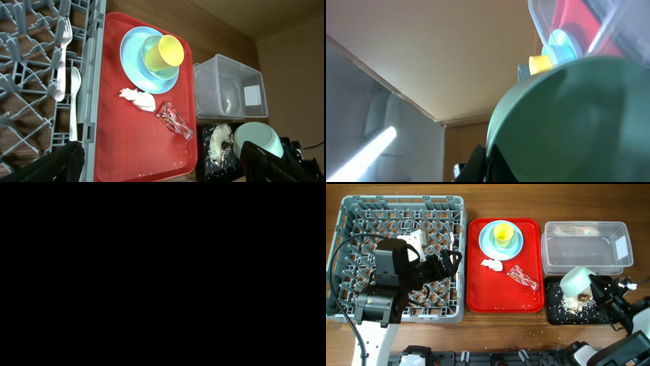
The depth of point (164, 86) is 45.1 cm.
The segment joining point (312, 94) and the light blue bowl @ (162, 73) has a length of 73.0 cm.
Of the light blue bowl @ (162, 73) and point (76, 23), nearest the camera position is point (76, 23).
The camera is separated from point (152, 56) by 37.8 cm.
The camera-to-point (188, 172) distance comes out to 44.3 cm.
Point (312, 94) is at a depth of 71.7 cm.
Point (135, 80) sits 40.9 cm from the camera.
